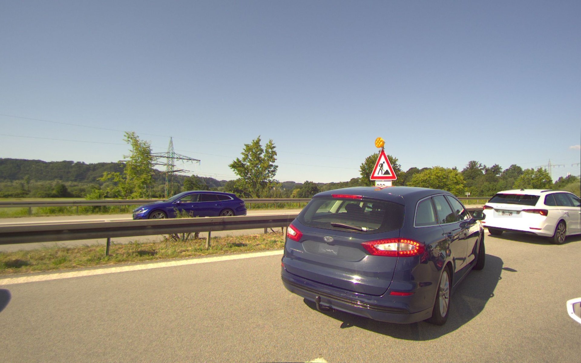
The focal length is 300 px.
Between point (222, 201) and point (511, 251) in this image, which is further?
point (222, 201)

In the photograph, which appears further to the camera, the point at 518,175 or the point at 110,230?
the point at 518,175

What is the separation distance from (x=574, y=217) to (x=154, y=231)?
11467 millimetres

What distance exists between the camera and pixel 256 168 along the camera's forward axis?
27656mm

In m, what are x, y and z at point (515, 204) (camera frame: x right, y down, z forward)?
(6.14, 0.54, 8.23)

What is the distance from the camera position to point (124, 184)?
20389mm

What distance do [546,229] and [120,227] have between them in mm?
10354

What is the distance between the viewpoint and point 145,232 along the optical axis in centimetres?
585

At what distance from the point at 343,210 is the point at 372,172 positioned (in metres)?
7.12

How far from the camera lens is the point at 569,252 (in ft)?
22.5

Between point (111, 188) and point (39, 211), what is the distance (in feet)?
19.9

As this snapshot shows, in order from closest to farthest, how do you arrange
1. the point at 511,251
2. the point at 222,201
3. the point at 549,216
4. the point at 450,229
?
the point at 450,229 → the point at 511,251 → the point at 549,216 → the point at 222,201

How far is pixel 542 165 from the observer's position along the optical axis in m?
60.1

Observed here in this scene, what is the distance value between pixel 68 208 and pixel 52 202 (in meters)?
2.98

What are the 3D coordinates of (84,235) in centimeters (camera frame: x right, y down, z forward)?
(-377, 89, 538)

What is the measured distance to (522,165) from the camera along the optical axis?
6172cm

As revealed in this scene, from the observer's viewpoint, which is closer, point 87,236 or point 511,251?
point 87,236

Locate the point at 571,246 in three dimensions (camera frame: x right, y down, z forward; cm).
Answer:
(706, 153, 754)

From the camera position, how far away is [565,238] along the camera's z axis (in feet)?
28.4

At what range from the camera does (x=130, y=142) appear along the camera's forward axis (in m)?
21.7

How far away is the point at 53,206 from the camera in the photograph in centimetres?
1801

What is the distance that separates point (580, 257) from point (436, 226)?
5.56m

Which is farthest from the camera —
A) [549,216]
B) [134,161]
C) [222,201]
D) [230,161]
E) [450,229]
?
[230,161]
